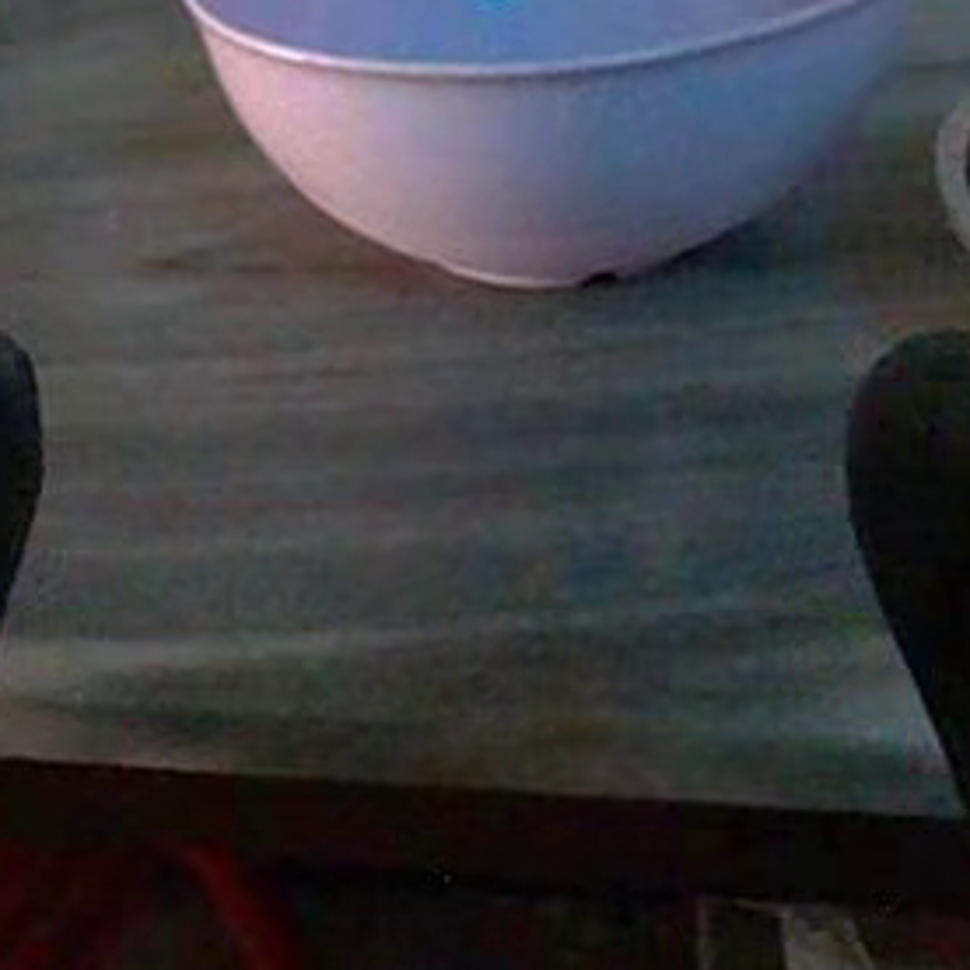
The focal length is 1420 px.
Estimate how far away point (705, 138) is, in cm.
22.1
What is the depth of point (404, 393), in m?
0.25
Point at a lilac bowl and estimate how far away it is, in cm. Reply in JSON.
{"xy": [562, 33], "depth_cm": 31.0}
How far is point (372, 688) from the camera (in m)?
0.20
